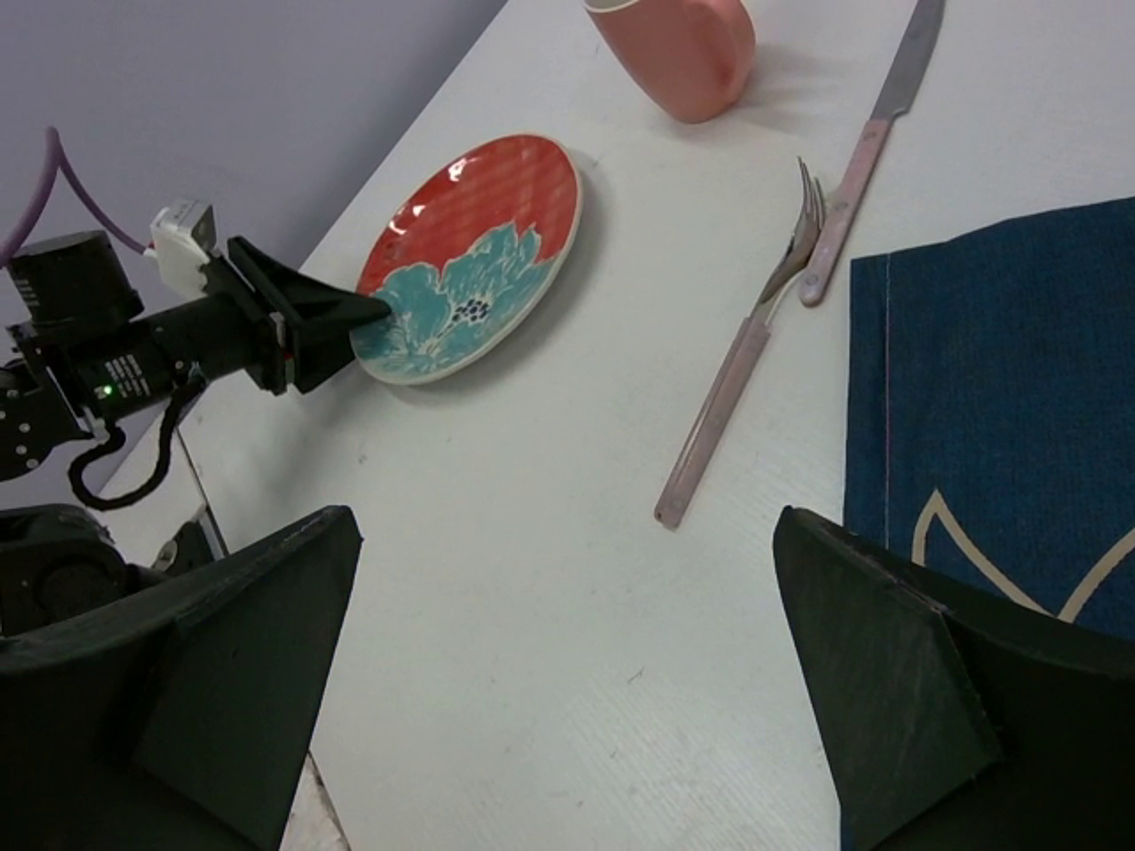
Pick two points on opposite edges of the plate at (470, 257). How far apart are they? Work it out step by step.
Real size ≈ 21.2 cm
Edge pixels: (361, 363), (568, 157)
Apparent size = √((568 - 361)² + (363 - 157)²) = 292 px
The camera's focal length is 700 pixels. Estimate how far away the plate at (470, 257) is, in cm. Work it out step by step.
Distance = focal length · real size / apparent size = 700 · 21.2 / 292 = 50.8 cm
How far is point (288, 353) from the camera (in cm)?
50.0
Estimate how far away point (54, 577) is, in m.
0.428
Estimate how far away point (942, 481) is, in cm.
28.2
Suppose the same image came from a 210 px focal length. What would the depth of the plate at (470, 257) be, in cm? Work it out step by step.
Distance = focal length · real size / apparent size = 210 · 21.2 / 292 = 15.2 cm
